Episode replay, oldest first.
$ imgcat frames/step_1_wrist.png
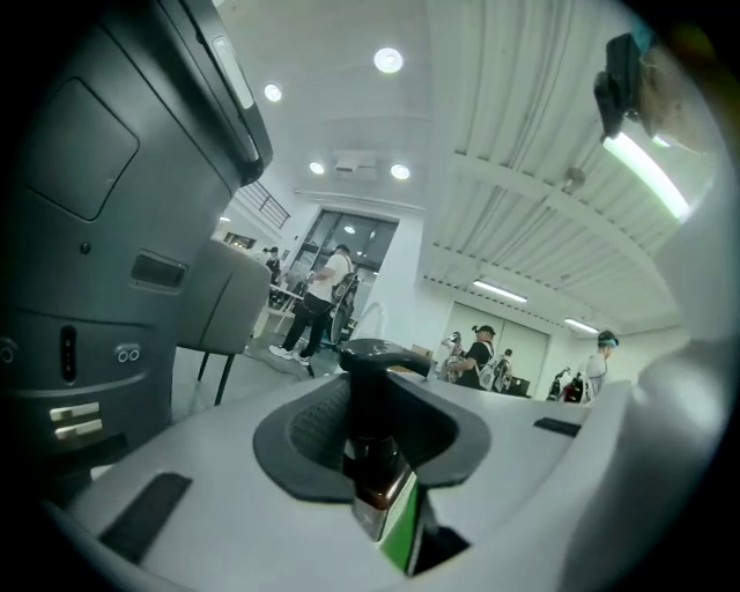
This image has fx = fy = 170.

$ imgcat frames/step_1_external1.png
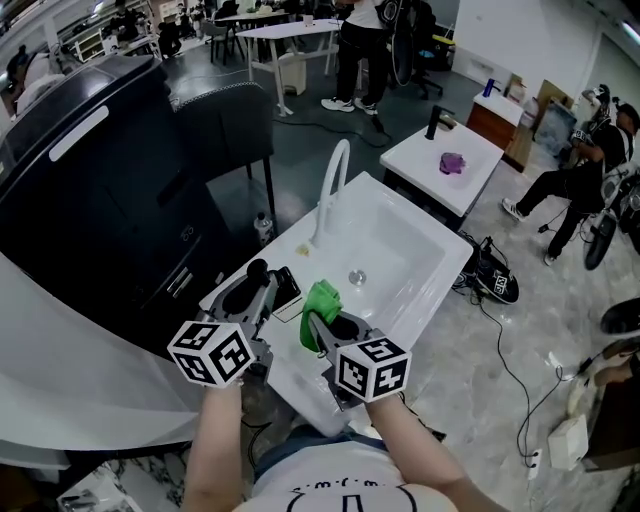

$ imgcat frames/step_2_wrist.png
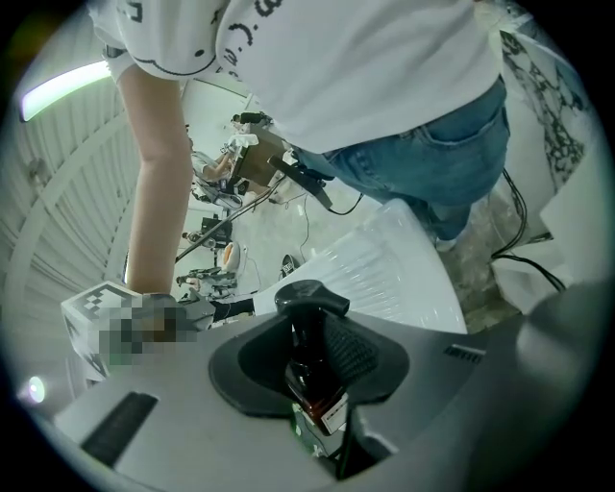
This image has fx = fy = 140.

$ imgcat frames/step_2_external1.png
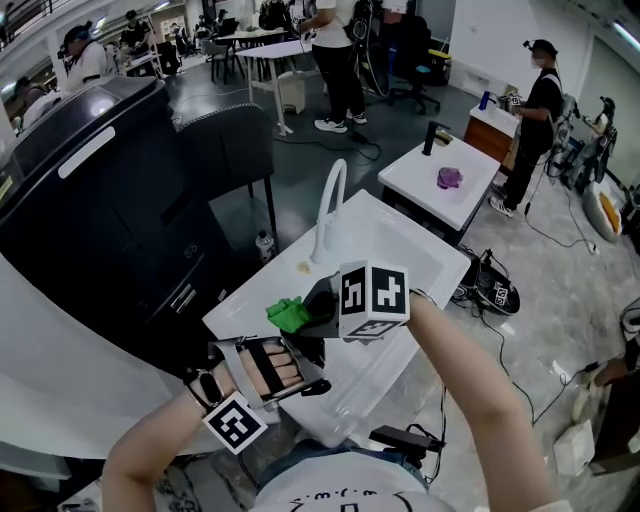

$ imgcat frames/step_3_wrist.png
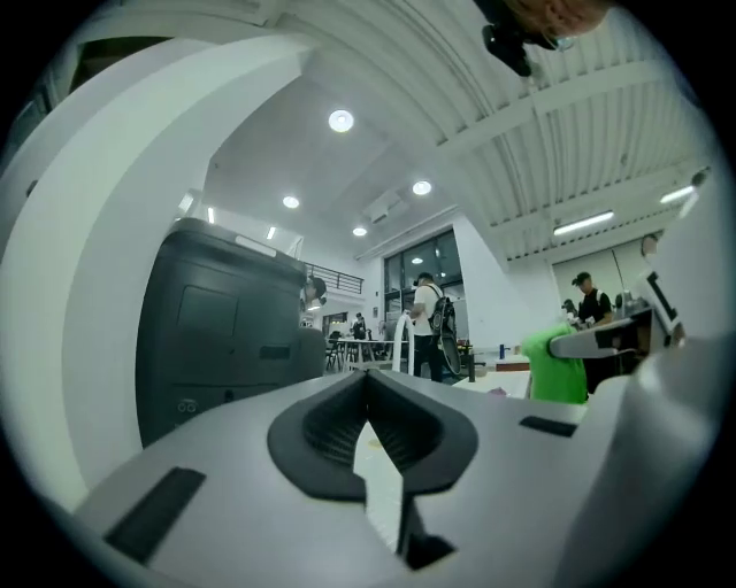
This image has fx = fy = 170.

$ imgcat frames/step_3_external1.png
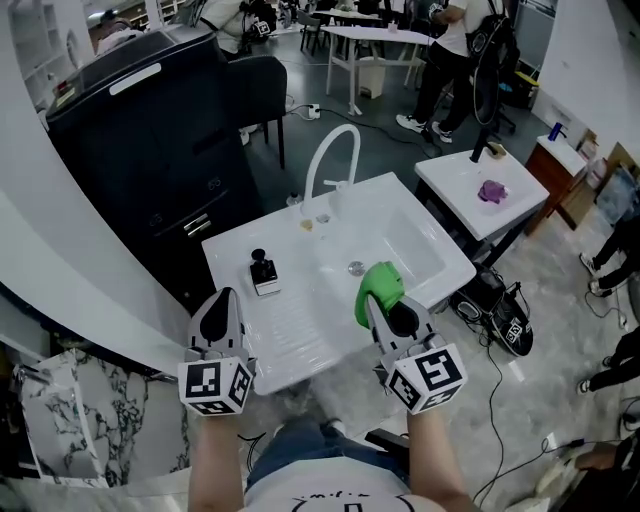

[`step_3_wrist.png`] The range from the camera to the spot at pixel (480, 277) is 404 centimetres.
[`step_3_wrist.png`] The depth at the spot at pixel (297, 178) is 417 centimetres.
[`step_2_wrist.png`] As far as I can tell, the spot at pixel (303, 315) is 9 centimetres from the camera.
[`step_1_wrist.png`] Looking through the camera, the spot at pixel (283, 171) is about 483 centimetres away.
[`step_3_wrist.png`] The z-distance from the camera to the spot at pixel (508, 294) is 346 centimetres.
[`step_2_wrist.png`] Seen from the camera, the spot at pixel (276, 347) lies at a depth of 8 centimetres.
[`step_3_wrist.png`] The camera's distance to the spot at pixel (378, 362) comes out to 239 centimetres.
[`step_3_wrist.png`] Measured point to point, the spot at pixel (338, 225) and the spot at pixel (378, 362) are 502 centimetres apart.
